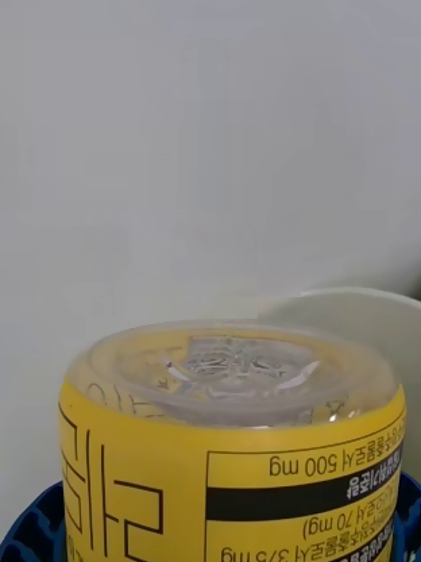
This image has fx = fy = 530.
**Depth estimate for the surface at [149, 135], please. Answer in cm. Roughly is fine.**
32 centimeters

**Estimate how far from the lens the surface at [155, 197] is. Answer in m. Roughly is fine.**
0.34 meters

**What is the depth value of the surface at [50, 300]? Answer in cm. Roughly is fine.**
36 centimeters

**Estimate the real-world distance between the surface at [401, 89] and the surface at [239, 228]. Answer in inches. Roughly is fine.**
6 inches

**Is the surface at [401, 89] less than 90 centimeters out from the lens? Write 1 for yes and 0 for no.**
1

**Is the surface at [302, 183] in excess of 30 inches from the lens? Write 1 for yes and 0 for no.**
0

